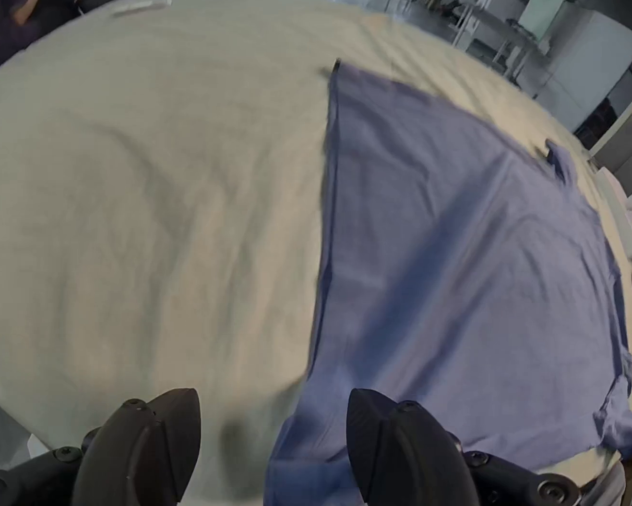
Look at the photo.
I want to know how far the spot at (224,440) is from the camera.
0.116 m
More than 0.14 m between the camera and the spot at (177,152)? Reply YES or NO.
YES
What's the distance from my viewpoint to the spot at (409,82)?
0.363 m
